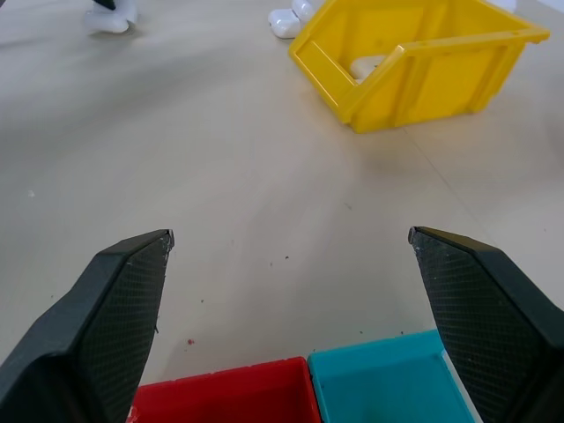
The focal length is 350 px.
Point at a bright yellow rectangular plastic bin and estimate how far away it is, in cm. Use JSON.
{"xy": [423, 61], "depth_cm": 25.2}
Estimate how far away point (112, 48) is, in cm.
38.6
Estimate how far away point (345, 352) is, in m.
0.144
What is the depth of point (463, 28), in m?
0.341
